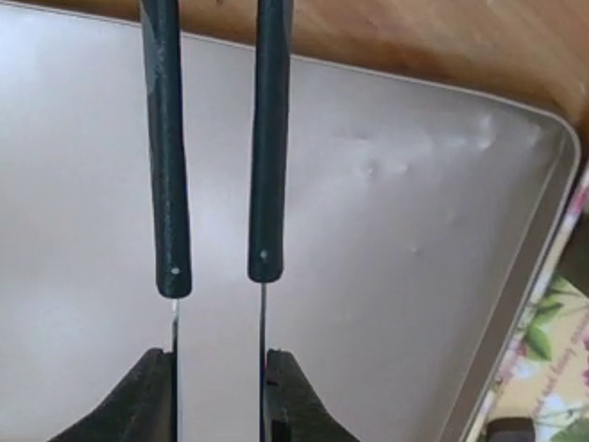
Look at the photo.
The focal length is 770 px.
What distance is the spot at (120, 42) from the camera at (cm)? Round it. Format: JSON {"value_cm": 23}
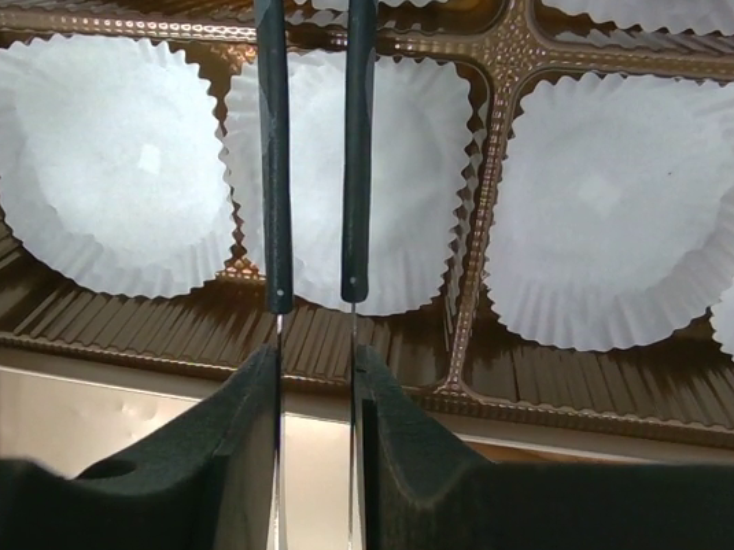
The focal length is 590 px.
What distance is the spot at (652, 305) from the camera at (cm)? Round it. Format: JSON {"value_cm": 19}
